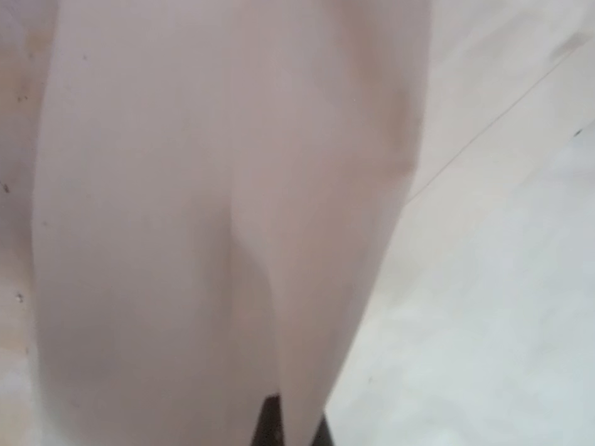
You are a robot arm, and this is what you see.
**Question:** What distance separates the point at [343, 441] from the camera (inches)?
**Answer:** Roughly 6.8 inches from the viewpoint.

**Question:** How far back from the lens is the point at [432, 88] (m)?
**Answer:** About 0.166 meters.

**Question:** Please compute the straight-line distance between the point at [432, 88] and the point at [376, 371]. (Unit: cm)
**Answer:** 10.6 centimeters

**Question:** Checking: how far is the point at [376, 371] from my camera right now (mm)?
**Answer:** It's 172 millimeters away.

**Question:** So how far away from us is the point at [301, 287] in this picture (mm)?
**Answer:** The point at [301, 287] sits about 165 millimeters away.

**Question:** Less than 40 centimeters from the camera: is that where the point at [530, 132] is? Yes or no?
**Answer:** yes

